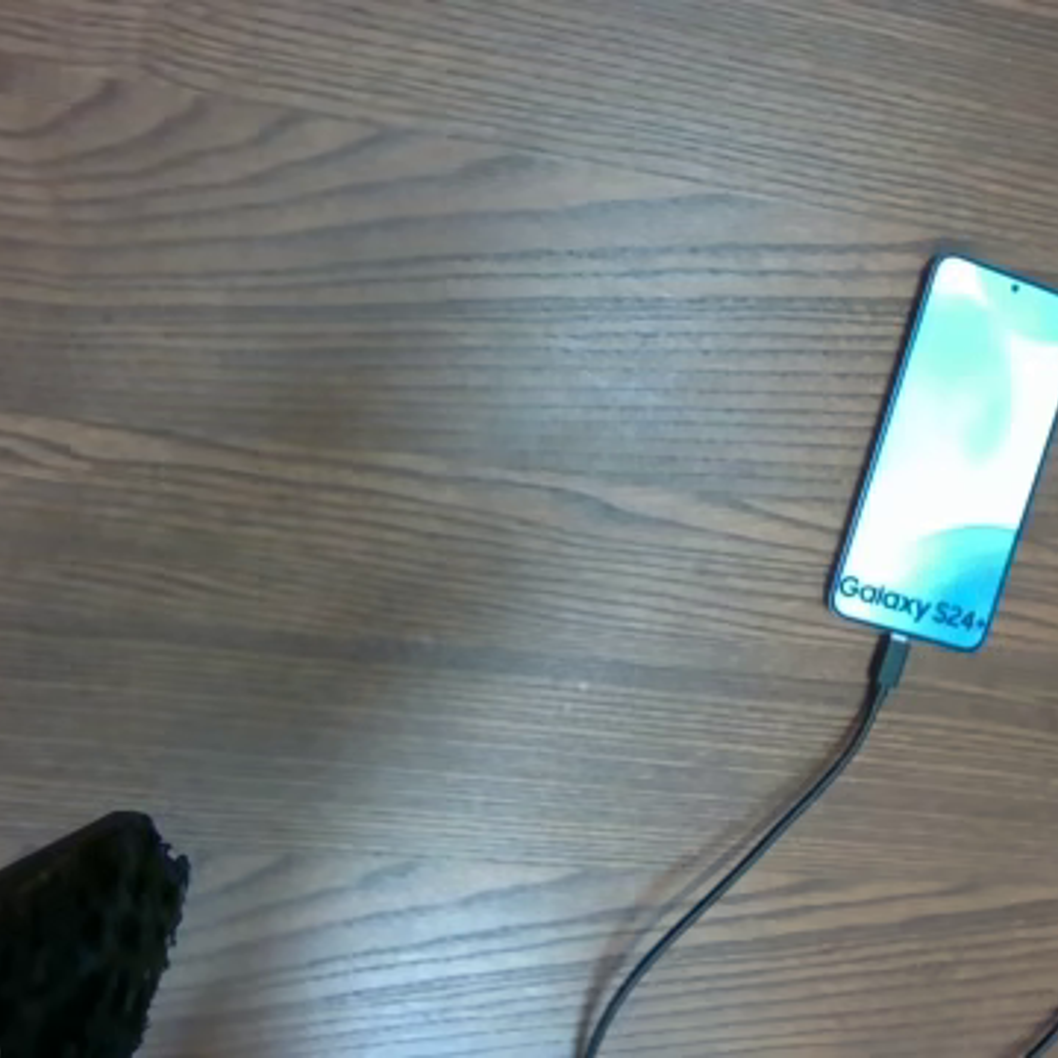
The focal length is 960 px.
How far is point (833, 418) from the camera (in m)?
0.399
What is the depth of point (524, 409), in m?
0.375
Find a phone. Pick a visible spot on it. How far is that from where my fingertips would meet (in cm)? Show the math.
Where the fingertips would meet: at (628, 868), depth ~ 9.5 cm
Phone: at (997, 327), depth ~ 39.8 cm
Forward = object depth - fingertip depth = 39.8 - 9.5 = 30.3 cm
Right of the fingertips ~ 15.1 cm
Down from the fingertips ~ -11.8 cm
Total distance = sqrt(forward**2 + right**2 + down**2) = sqrt(30.3**2 + 15.1**2 + (-11.8)**2) = 35.9 cm
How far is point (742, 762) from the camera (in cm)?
41.1
